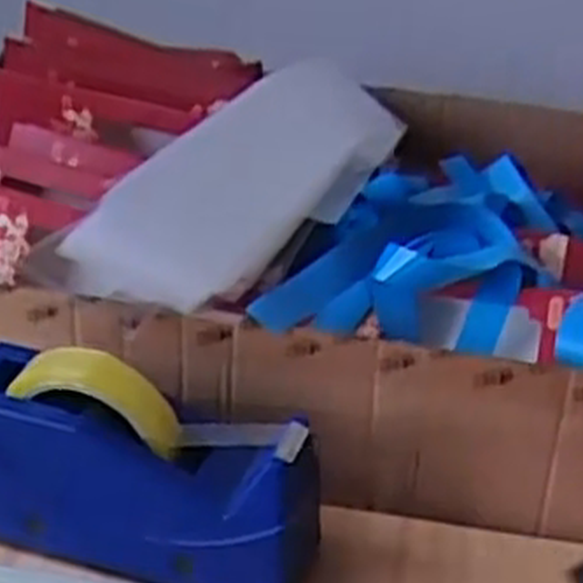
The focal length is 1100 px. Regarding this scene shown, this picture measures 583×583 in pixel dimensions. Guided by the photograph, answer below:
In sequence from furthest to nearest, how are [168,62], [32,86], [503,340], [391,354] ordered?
[168,62] > [32,86] > [503,340] > [391,354]

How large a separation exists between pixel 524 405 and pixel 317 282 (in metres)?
0.147

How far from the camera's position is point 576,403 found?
61.7 centimetres

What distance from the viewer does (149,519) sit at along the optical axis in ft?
1.876

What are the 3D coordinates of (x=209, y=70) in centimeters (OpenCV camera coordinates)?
(-7.8, -20.5, 105.7)

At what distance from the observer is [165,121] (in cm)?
89.6

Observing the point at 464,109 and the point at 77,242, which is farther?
the point at 464,109

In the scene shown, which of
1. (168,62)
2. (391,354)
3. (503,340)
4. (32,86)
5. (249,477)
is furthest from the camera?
(168,62)

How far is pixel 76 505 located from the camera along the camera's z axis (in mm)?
581

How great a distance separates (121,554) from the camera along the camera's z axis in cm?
58.8

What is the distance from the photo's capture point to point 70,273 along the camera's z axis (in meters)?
0.678

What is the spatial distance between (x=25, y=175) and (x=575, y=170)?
517mm

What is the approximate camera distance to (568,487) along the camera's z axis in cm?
63.6

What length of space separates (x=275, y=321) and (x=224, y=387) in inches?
2.01

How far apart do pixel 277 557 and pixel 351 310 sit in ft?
0.638

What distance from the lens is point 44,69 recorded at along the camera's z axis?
39.10 inches

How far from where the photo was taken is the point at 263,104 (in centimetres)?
82.5

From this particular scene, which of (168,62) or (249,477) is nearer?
(249,477)

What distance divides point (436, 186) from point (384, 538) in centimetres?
33.9

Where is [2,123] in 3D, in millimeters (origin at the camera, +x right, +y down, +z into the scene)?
(-242, -140, 934)

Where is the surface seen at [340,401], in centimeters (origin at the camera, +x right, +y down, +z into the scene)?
(2.9, 6.5, 64.4)

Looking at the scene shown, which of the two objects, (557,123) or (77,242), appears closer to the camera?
(77,242)

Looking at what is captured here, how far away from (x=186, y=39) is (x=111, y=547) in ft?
1.891
